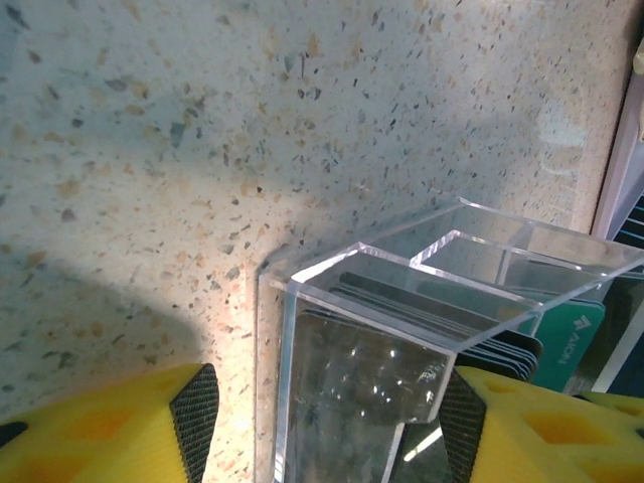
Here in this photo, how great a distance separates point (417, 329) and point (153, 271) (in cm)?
5.8

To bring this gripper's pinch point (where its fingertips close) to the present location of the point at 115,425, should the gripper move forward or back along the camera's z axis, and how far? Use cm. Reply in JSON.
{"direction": "back", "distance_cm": 2.9}

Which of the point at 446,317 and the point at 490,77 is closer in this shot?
the point at 446,317

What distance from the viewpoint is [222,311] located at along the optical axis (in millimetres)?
95

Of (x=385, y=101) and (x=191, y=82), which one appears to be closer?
(x=191, y=82)

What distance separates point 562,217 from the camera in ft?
0.955

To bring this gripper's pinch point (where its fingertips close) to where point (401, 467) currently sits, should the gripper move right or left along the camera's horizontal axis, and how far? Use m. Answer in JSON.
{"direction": "right", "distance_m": 0.020}

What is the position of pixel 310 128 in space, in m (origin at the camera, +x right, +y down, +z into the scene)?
(-0.003, -0.026, 0.091)

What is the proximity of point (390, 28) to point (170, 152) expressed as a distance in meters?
0.062

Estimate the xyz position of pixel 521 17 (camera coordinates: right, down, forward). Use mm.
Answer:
(69, -77, 134)

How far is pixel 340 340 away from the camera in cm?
9.7

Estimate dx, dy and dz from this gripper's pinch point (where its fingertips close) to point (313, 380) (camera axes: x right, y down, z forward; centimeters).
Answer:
(-0.4, 0.4, 1.3)

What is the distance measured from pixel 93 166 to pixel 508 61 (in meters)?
0.141

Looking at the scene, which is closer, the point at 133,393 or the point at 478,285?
the point at 133,393

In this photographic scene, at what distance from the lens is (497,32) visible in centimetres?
12.7

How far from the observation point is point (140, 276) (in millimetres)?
76

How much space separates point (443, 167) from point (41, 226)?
0.119 m

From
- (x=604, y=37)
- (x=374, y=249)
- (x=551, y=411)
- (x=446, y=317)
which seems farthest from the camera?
(x=604, y=37)

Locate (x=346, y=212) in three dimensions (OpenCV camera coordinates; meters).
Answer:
(0.007, -0.008, 0.112)

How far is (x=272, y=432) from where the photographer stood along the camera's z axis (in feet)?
0.437

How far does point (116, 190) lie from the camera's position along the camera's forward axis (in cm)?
6.7

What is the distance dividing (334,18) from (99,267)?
6.9cm

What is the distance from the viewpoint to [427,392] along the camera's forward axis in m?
0.089

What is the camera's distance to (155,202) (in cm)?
7.3

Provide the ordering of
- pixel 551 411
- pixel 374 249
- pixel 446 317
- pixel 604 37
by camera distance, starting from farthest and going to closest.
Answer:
pixel 604 37 > pixel 374 249 > pixel 446 317 > pixel 551 411

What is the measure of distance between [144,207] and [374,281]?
6.2cm

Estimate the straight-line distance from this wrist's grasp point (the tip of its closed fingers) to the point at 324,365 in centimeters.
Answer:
0.9
